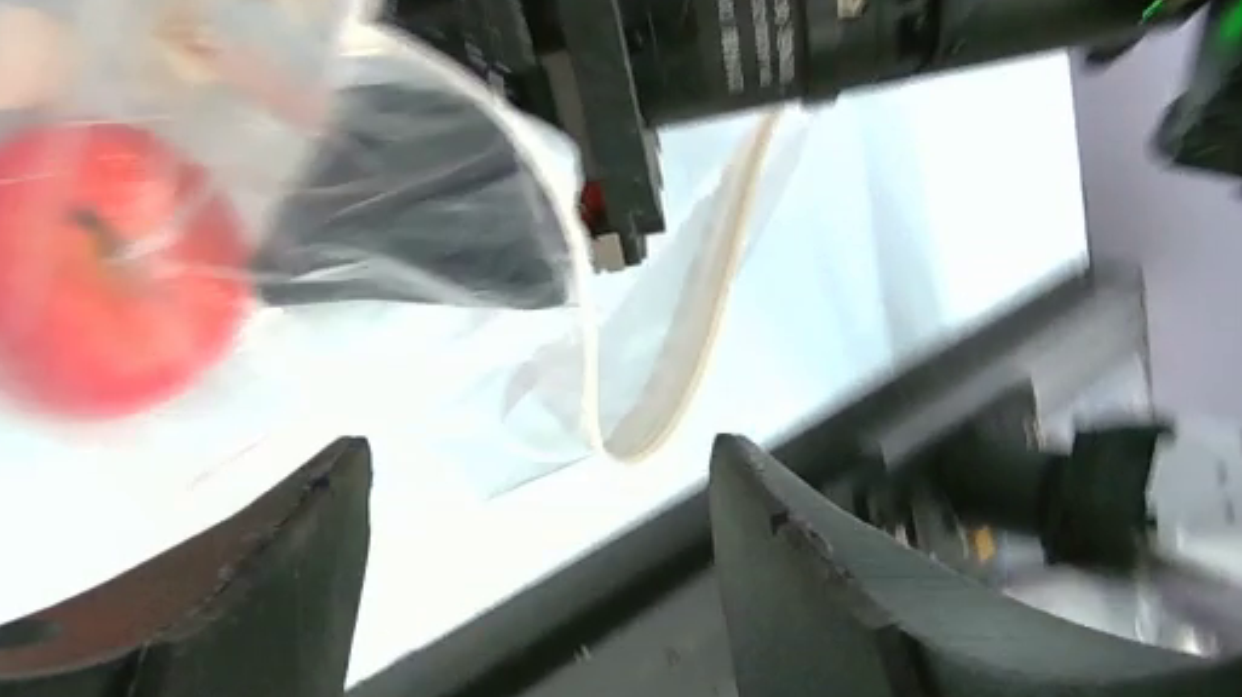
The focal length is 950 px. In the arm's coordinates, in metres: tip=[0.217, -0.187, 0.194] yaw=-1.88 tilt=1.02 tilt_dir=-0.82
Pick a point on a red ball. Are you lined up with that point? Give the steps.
Red ball: at (83, 269)
Where the gripper would land if it went straight down: (177, 370)
Offset right in the picture ~ -0.026 m
Offset up in the picture ~ 0.031 m
Picture right, in the arm's axes = (cos(yaw), sin(yaw)) = (cos(-1.88), sin(-1.88)) = (-0.304, -0.953)
Picture up, in the arm's axes = (-sin(yaw), cos(yaw)) = (0.953, -0.304)
Move = offset right * picture right + offset up * picture up = -0.026 * (-0.304, -0.953) + 0.031 * (0.953, -0.304) = (0.037, 0.015) m
New position = tip + move = (0.217, -0.187) + (0.037, 0.015) = (0.254, -0.172) m
Distance to move = sqrt(0.037**2 + 0.015**2) = 0.040 m
Lined up (within 0.02 m)? 0.040 >= 0.02, so no
